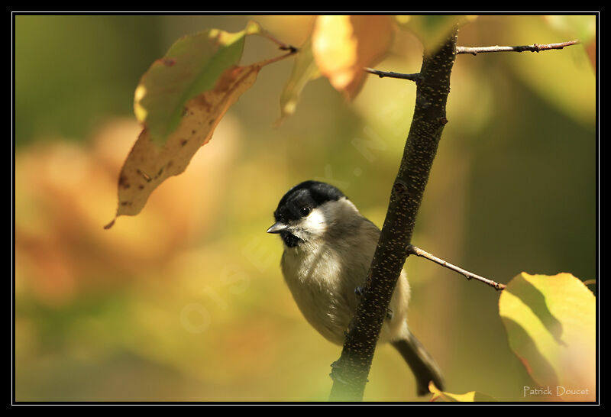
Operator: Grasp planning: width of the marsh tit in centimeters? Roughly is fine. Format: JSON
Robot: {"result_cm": 5}
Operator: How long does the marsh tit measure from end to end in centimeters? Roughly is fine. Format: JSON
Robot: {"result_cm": 11}
